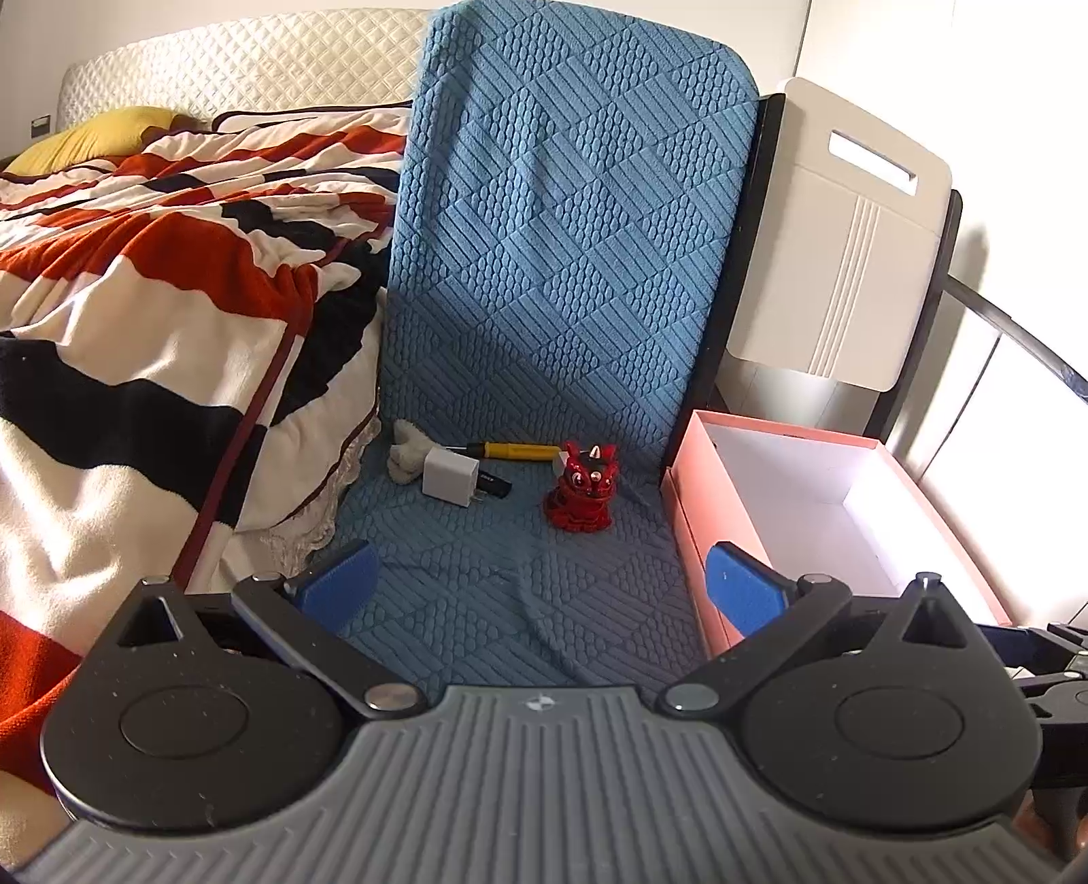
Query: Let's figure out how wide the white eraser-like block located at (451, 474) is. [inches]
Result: Approximately 2.3 inches
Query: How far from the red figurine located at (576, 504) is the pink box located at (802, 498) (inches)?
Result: Approximately 13.8 inches
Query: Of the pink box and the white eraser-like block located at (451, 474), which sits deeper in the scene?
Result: The pink box
